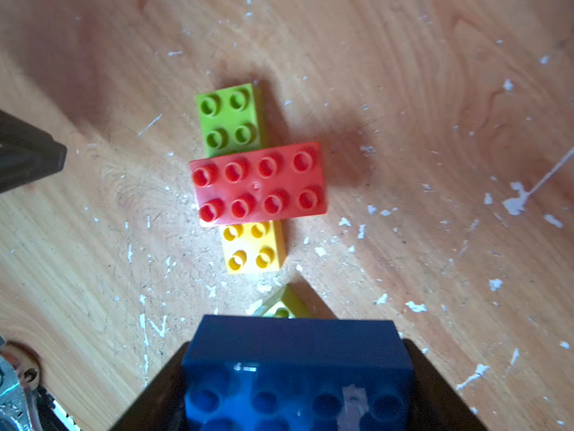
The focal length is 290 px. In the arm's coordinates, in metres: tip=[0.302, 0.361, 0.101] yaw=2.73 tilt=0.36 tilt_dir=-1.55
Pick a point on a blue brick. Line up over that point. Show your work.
Blue brick: at (271, 372)
Going straight down, the gripper lands at: (300, 357)
Offset right in the picture: about -0.004 m
Offset up in the picture: about 0.014 m (measured in the arm's xy plane; from this camera angle, the point appears below the landing spot)
Picture right, in the arm's axes = (cos(yaw), sin(yaw)) = (cos(2.73), sin(2.73)) = (-0.916, 0.400)
Picture up, in the arm's axes = (-sin(yaw), cos(yaw)) = (-0.400, -0.916)
Move = offset right * picture right + offset up * picture up = -0.004 * (-0.916, 0.400) + 0.014 * (-0.400, -0.916) = (-0.002, -0.014) m
Target = tip + move = (0.302, 0.361) + (-0.002, -0.014) = (0.300, 0.347) m
Distance to move = sqrt((-0.002)^2 + (-0.014)^2) = 0.014 m
Lined up before the move (within 0.02 m)? 0.014 < 0.02, so yes
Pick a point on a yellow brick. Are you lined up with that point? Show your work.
Yellow brick: at (254, 246)
Going straight down, the gripper lands at: (300, 357)
Offset right in the picture: about -0.036 m
Offset up in the picture: about 0.015 m
Picture right, in the arm's axes = (cos(yaw), sin(yaw)) = (cos(2.73), sin(2.73)) = (-0.916, 0.400)
Picture up, in the arm's axes = (-sin(yaw), cos(yaw)) = (-0.400, -0.916)
Move = offset right * picture right + offset up * picture up = -0.036 * (-0.916, 0.400) + 0.015 * (-0.400, -0.916) = (0.027, -0.028) m
Target = tip + move = (0.302, 0.361) + (0.027, -0.028) = (0.329, 0.333) m
Distance to move = sqrt(0.027^2 + (-0.028)^2) = 0.039 m
Lined up (within 0.02 m)? 0.039 >= 0.02, so no
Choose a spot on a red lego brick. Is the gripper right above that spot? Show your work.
Red lego brick: at (260, 186)
Going straight down, the gripper lands at: (300, 357)
Offset right in the picture: about -0.026 m
Offset up in the picture: about 0.049 m
Picture right, in the arm's axes = (cos(yaw), sin(yaw)) = (cos(2.73), sin(2.73)) = (-0.916, 0.400)
Picture up, in the arm's axes = (-sin(yaw), cos(yaw)) = (-0.400, -0.916)
Move = offset right * picture right + offset up * picture up = -0.026 * (-0.916, 0.400) + 0.049 * (-0.400, -0.916) = (0.004, -0.055) m
Target = tip + move = (0.302, 0.361) + (0.004, -0.055) = (0.306, 0.306) m
Distance to move = sqrt(0.004^2 + (-0.055)^2) = 0.055 m
Lined up (within 0.02 m)? 0.055 >= 0.02, so no
